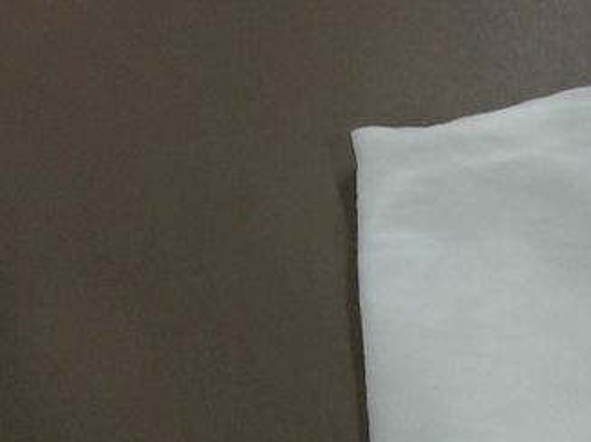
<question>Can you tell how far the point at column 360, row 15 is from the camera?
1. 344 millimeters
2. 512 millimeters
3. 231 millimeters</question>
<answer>3</answer>
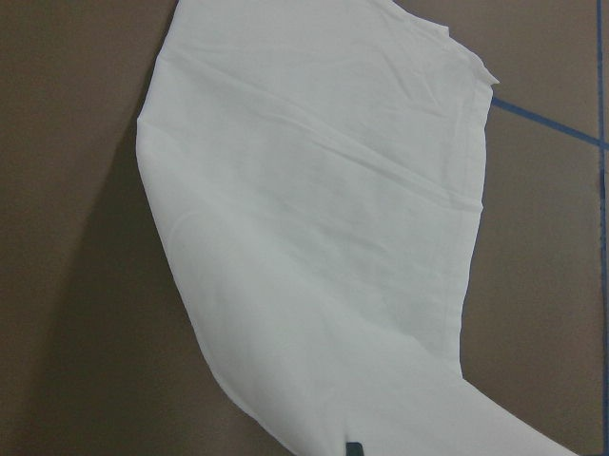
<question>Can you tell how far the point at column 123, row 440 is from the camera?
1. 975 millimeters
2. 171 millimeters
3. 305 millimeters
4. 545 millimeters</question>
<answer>3</answer>
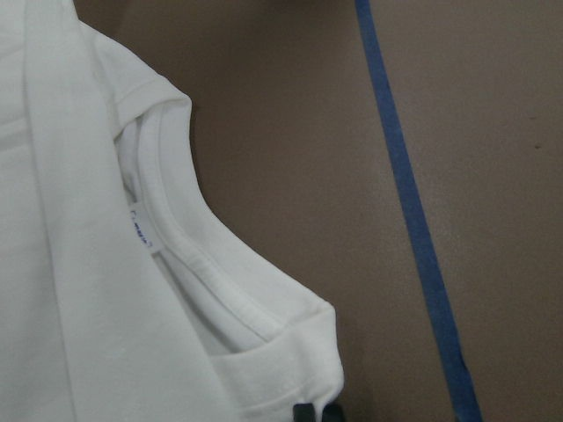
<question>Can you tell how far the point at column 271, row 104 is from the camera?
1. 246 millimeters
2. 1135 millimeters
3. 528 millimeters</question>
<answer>1</answer>
